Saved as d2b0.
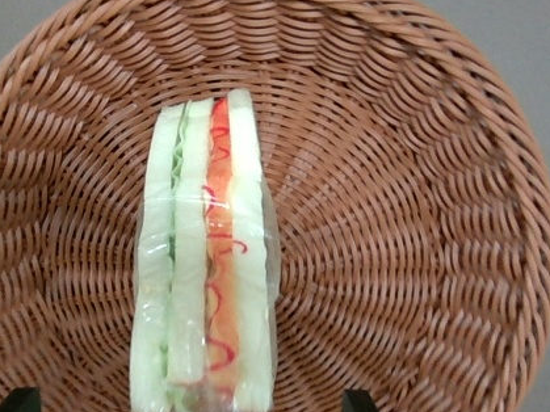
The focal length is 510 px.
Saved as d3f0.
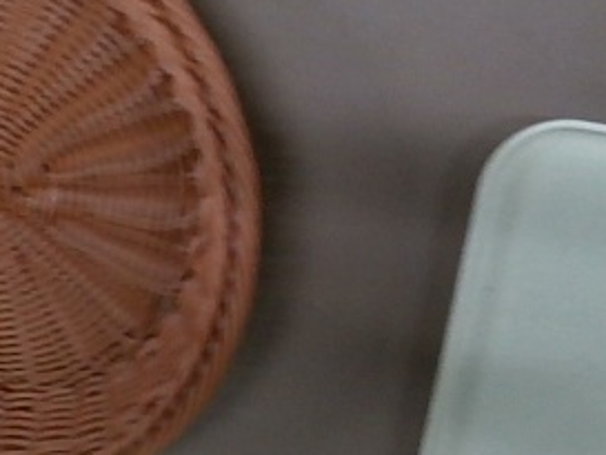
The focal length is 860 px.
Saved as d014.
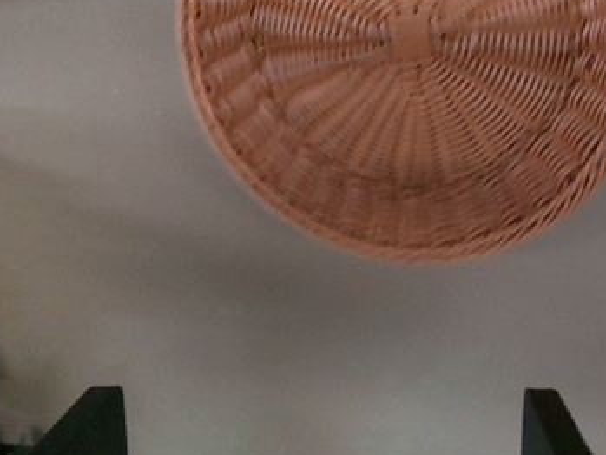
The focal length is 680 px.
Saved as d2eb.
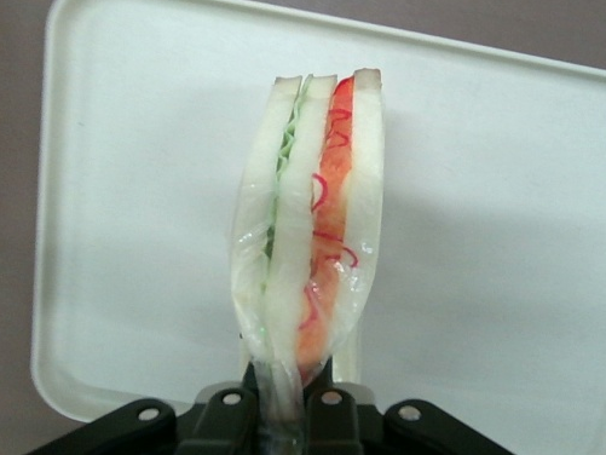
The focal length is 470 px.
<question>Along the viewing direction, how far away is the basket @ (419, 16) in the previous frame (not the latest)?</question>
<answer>About 0.426 meters.</answer>
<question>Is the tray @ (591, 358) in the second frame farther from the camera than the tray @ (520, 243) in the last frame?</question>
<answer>Yes.</answer>
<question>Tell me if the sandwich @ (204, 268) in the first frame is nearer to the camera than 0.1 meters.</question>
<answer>No.</answer>
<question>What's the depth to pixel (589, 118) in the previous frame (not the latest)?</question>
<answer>About 0.405 meters.</answer>
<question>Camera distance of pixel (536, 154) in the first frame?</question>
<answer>About 0.231 meters.</answer>
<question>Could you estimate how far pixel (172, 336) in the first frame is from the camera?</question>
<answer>About 0.169 meters.</answer>
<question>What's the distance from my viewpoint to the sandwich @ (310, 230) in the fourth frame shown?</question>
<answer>About 0.152 meters.</answer>
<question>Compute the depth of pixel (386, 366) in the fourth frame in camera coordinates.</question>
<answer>About 0.299 meters.</answer>
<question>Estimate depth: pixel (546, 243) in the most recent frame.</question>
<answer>About 0.272 meters.</answer>
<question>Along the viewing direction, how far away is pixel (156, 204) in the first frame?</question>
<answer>About 0.198 meters.</answer>
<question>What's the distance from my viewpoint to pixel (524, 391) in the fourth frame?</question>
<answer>About 0.297 meters.</answer>
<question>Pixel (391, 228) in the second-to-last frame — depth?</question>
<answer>About 0.470 meters.</answer>
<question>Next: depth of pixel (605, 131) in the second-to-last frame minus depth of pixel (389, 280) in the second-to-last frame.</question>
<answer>About -0.145 meters.</answer>
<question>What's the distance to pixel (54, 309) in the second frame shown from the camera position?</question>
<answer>About 0.421 meters.</answer>
